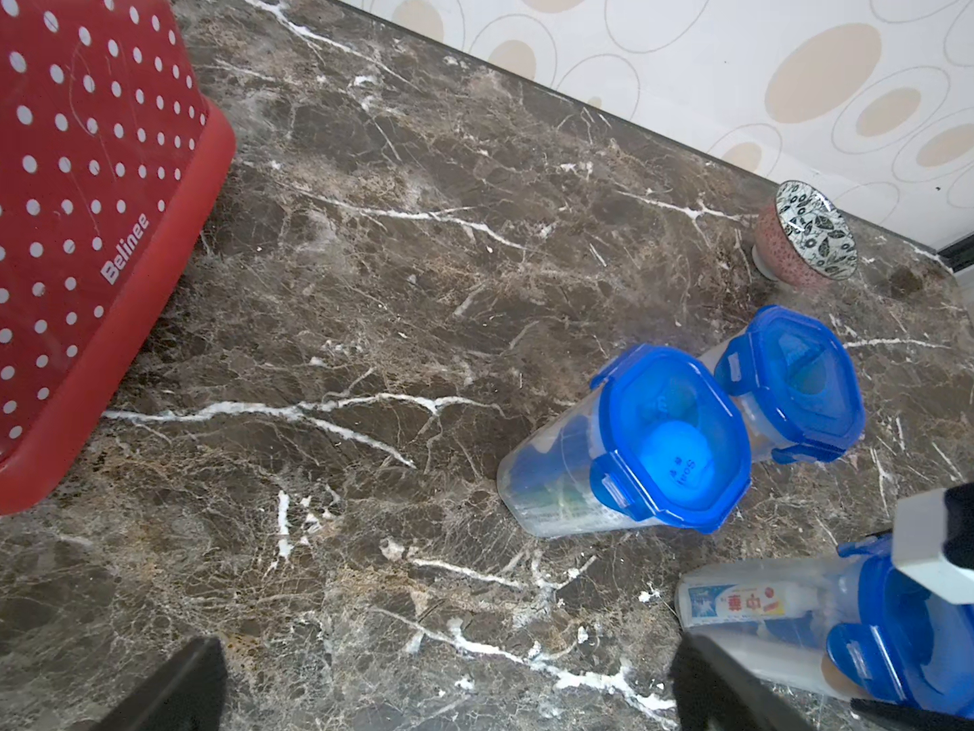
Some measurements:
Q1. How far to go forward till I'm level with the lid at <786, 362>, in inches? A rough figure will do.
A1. 7 in

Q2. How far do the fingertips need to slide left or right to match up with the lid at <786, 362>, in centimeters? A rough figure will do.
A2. 20 cm to the right

